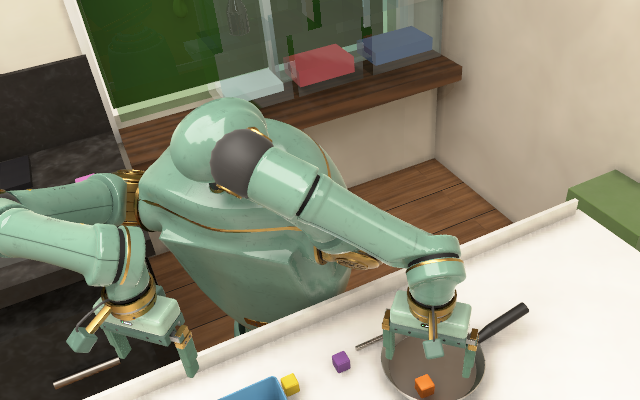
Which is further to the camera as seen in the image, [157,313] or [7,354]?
[7,354]

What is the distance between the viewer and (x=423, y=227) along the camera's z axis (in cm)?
251.4

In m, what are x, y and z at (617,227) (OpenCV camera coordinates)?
(0.875, 0.081, 1.678)

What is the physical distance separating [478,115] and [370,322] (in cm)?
159.8

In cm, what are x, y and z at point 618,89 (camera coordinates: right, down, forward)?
(92.1, -34.1, 176.1)

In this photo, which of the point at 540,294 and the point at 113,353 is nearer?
the point at 540,294

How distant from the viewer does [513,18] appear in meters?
2.081

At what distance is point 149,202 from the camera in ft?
3.535

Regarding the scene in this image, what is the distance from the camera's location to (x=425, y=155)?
9.514 ft

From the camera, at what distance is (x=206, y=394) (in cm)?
101.3

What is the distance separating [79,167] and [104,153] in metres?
0.086

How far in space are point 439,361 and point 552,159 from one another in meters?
1.363

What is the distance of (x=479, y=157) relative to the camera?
2564mm

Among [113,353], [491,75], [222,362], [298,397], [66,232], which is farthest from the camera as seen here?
[491,75]

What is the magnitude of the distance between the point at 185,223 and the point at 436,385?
0.533 meters

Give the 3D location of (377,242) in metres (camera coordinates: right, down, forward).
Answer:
(0.074, 0.055, 0.735)

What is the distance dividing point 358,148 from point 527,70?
2.818ft

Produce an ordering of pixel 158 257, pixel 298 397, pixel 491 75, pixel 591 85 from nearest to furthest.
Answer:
pixel 298 397, pixel 591 85, pixel 491 75, pixel 158 257

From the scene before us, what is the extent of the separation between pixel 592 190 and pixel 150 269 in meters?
1.524

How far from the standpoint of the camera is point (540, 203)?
2278 mm

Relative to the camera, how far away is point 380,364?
1032mm

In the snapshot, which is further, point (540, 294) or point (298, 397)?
point (540, 294)

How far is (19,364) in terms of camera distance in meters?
1.456
